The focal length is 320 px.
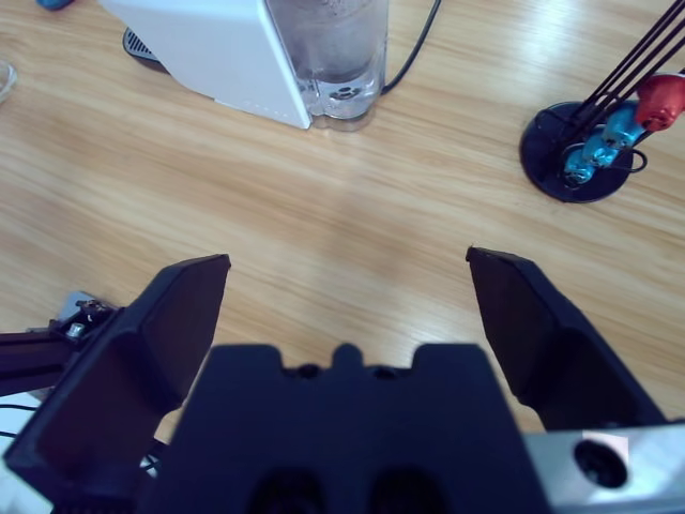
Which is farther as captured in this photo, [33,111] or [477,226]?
[33,111]

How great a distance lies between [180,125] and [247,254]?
0.609 ft

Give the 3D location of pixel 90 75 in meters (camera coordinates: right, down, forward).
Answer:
(-0.345, -0.261, 0.410)

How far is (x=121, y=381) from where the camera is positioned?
7.1cm

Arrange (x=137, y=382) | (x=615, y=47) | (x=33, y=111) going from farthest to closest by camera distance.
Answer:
(x=33, y=111) → (x=615, y=47) → (x=137, y=382)

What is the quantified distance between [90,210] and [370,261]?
1.140 ft

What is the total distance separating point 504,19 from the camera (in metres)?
0.359

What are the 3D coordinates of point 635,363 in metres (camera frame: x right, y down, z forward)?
(0.275, 0.089, 0.302)

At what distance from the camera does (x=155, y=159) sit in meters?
0.383

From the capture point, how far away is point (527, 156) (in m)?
0.331

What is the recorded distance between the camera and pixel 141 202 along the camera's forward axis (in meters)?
0.378

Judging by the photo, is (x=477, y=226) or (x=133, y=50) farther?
(x=133, y=50)

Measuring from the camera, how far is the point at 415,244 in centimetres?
33.8

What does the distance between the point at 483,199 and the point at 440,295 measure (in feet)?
0.366

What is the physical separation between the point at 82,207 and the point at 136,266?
110 millimetres

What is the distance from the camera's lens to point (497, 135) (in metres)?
0.344

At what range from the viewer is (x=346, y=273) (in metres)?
0.342

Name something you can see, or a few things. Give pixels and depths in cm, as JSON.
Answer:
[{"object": "black capsule rack", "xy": [544, 156], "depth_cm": 32.6}]
